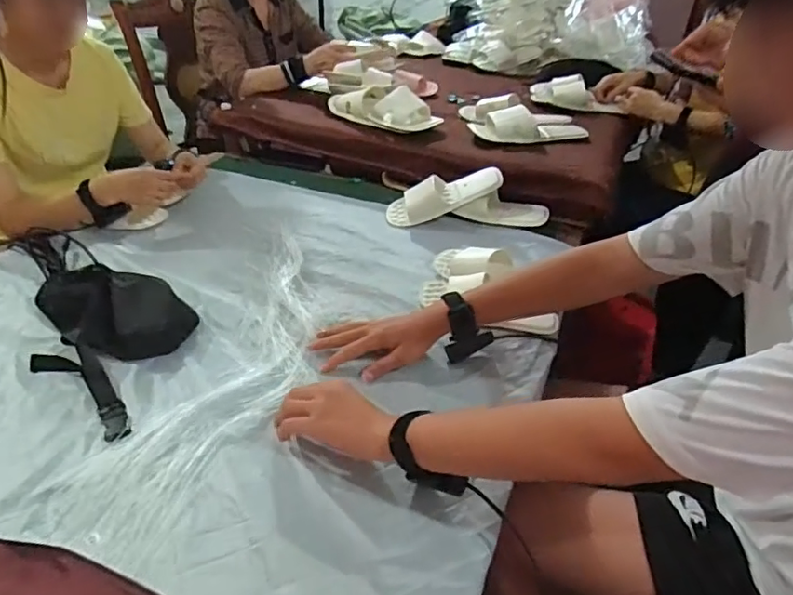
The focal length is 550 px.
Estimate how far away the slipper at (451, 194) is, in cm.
108.6
